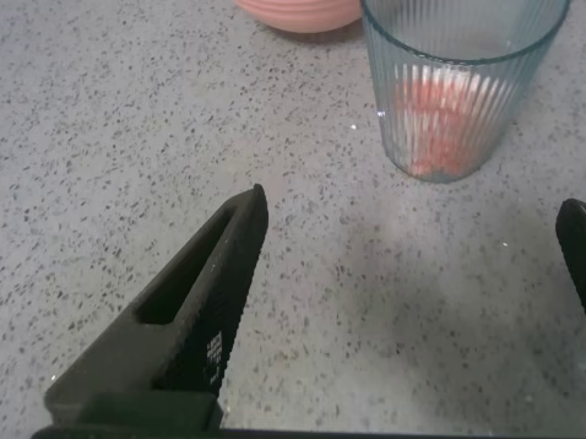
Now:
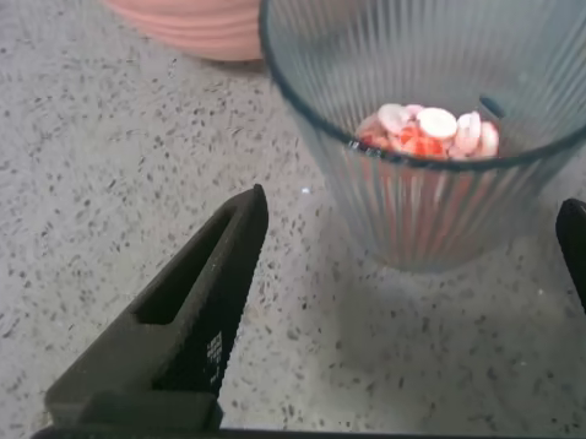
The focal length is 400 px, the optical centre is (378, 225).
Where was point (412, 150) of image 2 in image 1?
[433, 94]
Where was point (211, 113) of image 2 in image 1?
[283, 72]
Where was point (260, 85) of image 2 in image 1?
[319, 53]
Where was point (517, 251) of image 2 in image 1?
[505, 172]
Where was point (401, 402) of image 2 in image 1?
[419, 265]
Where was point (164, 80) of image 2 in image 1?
[247, 47]
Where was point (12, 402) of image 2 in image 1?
[149, 258]
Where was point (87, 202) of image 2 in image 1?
[193, 130]
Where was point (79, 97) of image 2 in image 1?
[182, 57]
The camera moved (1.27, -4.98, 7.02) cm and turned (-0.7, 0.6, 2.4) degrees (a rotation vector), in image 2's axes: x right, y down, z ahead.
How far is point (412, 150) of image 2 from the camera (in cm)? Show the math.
Same point in image 1: (433, 94)
Lens distortion: small
Corrected for the turn = (433, 94) rotated by (0.7, -0.6, -2.4) degrees = (423, 87)
Disparity in y = 87 - 150 = -63 px
Pixels from centre = 87 - 225 = -138 px
Depth = (focal length * move down - pixels from centre * move ahead) / disparity = (400 * (-4.98) - (-138) * 7.02) / (-63) = (-1992 - (-968.76)) / (-63) = -1023.24 / (-63) = 16.2 cm
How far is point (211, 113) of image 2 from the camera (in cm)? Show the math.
Same point in image 1: (283, 72)
Lens distortion: small
Corrected for the turn = (283, 72) rotated by (0.7, -0.6, -2.4) degrees = (272, 70)
Disparity in x = 272 - 211 = 61 px
Pixels from centre = 272 - 378 = -106 px
Depth = (focal length * move right - pixels from centre * move ahead) / disparity = (400 * 1.27 - (-106) * 7.02) / 61 = (508 - (-744.12)) / 61 = 1252.12 / 61 = 20.5 cm
